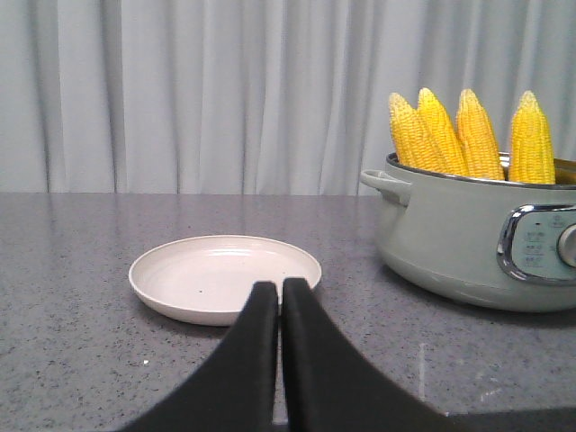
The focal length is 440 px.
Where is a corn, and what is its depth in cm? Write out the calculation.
Pixel: (468, 136)
Endpoints: (460, 141), (493, 131)
Span in pixels = sqrt((493 - 460)^2 + (141 - 131)^2) = 34 px
Physical span: about 4.3 cm
Distance from the camera = focal length * physical span / span in pixels = 440 * 4.3 / 34 = 55.6 cm
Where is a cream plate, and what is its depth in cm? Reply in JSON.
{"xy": [226, 274], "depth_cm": 49.5}
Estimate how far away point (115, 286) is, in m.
0.475
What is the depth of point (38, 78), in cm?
83.2
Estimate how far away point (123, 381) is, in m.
0.327
